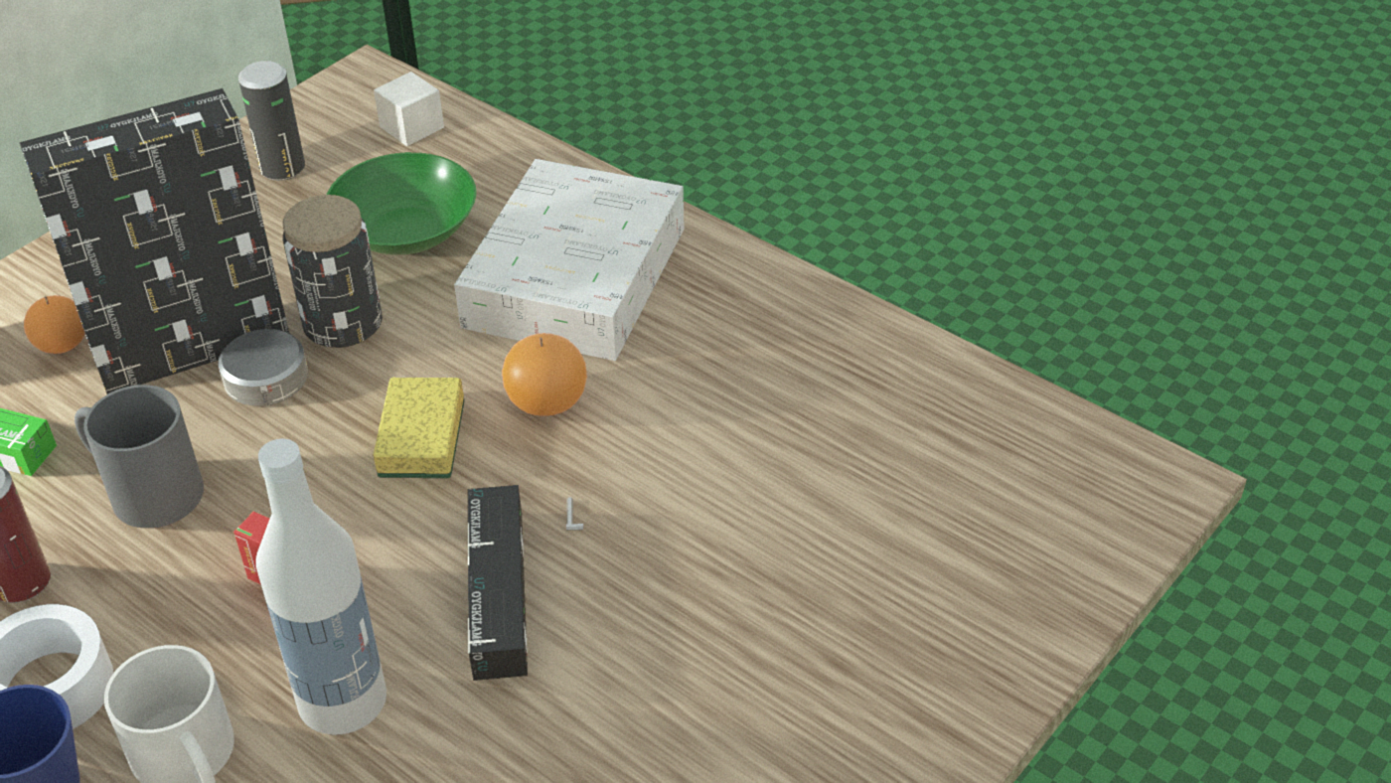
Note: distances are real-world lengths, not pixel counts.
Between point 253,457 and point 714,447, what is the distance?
450 mm

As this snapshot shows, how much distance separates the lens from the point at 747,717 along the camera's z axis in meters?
1.475

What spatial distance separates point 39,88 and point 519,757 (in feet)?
3.696

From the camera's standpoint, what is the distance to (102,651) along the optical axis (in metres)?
1.490

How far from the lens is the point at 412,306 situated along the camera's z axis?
186.3 centimetres

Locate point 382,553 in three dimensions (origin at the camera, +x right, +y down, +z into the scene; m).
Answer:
(-0.290, 0.150, 1.613)

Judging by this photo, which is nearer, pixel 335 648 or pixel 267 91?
pixel 335 648

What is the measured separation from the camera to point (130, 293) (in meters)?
1.706

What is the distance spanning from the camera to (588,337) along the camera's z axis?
1.785 m

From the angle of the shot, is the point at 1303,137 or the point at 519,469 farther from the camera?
the point at 1303,137

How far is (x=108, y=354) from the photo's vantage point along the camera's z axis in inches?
68.46

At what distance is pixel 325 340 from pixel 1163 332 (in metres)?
1.740

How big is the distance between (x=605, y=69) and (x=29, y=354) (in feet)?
6.668

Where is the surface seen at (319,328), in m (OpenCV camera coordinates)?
(-0.386, -0.065, 1.794)

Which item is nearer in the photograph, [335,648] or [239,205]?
[335,648]

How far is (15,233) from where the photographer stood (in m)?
2.159

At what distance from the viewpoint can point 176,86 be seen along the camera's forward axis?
7.406ft
